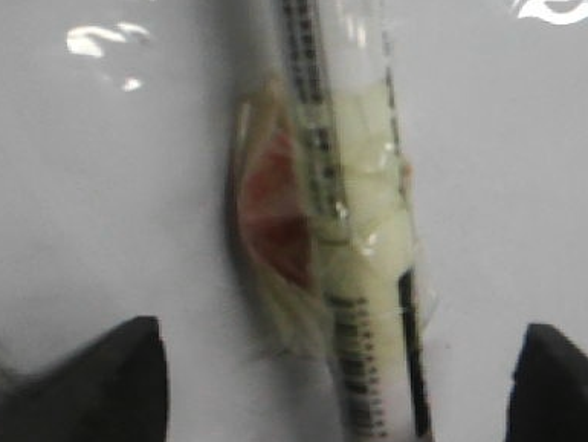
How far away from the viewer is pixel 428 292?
0.15 m

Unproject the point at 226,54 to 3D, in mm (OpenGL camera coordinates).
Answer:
(-11, 27, -119)

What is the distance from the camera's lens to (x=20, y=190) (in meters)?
0.12

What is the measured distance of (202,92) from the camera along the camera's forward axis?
119 mm

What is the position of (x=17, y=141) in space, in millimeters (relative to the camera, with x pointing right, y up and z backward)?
(-41, 12, -113)

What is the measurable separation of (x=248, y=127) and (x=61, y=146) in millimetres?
28

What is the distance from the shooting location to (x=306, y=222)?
0.11m

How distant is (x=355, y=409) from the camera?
11.6cm

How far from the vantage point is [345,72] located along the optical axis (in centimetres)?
9.9

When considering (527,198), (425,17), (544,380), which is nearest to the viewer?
(544,380)

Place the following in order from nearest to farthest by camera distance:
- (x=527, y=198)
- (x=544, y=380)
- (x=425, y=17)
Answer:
(x=544, y=380)
(x=425, y=17)
(x=527, y=198)

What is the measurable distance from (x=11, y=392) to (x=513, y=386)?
7.8 centimetres

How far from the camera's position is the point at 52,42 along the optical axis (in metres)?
0.11

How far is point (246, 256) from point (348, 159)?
3.6 centimetres

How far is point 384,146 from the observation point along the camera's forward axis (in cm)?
10.3

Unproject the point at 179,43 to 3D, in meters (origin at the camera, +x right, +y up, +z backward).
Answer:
(-0.018, 0.027, -0.116)

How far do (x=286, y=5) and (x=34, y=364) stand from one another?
71 mm

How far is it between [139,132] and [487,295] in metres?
0.08

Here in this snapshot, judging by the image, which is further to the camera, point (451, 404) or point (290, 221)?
point (451, 404)

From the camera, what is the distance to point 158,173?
122mm

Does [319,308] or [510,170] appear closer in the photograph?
[319,308]

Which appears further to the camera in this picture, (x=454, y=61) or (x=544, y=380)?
(x=454, y=61)
